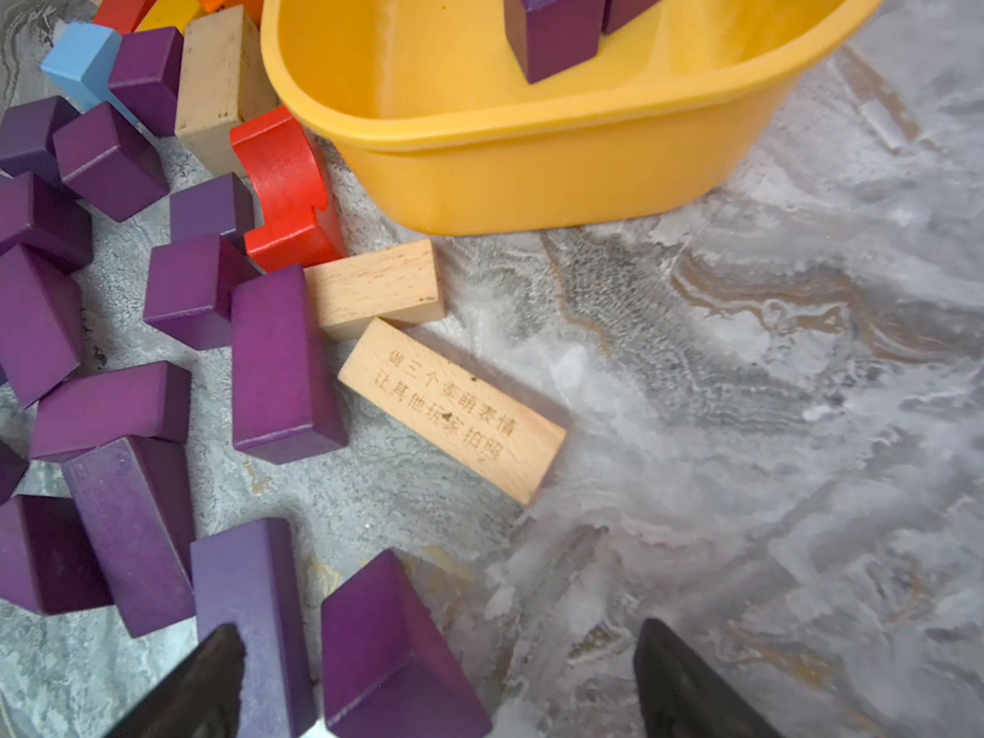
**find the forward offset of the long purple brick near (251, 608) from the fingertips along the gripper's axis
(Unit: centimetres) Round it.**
Roughly 4 cm ahead of the tips.

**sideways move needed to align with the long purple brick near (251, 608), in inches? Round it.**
Estimate: 2 in left.

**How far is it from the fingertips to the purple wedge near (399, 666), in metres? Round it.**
The purple wedge near (399, 666) is 0.03 m away.

